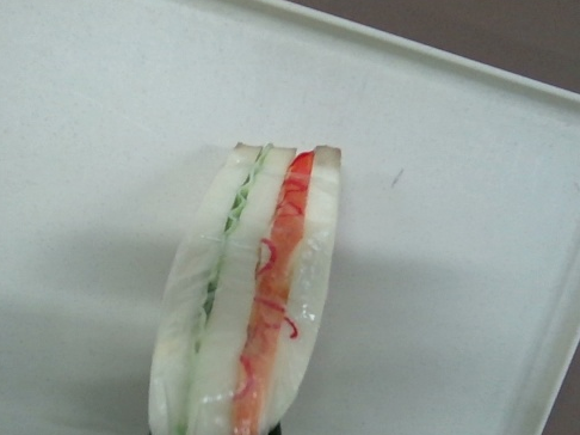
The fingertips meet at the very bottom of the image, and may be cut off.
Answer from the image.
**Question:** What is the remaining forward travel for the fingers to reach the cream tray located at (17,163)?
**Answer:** approx. 2.2 inches

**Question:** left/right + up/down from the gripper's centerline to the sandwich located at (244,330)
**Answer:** 0.3 inches right; 1.6 inches up

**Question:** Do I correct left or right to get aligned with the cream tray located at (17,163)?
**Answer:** left

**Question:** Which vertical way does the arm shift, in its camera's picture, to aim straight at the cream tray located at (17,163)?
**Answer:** up

